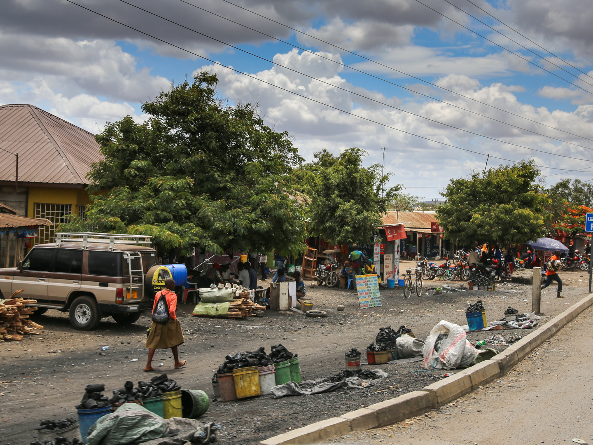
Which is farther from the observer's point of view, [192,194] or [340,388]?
[192,194]

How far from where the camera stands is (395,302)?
2100 cm

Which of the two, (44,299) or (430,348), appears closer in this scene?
(430,348)

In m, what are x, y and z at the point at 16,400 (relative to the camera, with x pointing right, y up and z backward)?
(-4.24, -2.69, -8.05)

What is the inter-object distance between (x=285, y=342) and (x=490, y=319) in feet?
22.8

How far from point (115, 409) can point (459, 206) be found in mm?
27637

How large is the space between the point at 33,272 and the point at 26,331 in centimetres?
181

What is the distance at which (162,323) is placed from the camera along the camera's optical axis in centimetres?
946

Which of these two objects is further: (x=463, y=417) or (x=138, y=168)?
(x=138, y=168)

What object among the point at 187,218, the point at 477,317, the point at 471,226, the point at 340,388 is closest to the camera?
the point at 340,388

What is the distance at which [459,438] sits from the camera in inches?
208

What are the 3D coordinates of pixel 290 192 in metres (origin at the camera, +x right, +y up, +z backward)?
(-0.21, 1.17, -20.17)

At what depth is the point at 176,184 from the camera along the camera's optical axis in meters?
17.0

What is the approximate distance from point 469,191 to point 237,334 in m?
21.2

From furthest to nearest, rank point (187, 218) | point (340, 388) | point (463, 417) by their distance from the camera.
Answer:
point (187, 218), point (340, 388), point (463, 417)

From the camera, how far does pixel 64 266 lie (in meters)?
13.4

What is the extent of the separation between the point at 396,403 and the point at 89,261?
378 inches

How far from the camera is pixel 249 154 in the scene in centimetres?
1937

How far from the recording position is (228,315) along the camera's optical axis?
1562 cm

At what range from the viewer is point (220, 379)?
24.3ft

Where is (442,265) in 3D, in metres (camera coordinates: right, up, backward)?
(9.03, -2.70, -31.83)

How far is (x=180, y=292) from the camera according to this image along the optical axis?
1716cm

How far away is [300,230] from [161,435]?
43.6 feet
